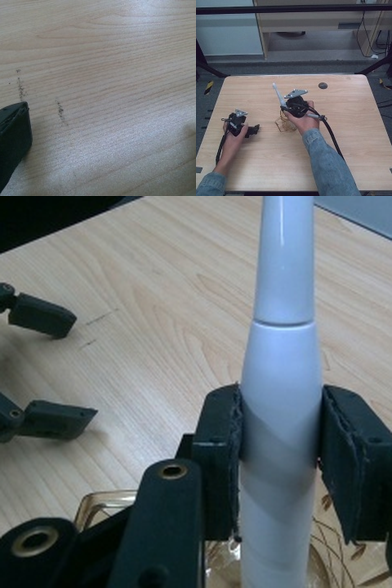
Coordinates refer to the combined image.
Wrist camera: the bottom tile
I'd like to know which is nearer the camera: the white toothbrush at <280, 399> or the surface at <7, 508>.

the white toothbrush at <280, 399>

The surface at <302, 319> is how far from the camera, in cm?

8.5 cm

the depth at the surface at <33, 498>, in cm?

21.8 cm

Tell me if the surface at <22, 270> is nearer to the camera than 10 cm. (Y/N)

N

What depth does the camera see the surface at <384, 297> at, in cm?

28.7 cm

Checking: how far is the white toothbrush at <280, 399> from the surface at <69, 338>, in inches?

9.4 in

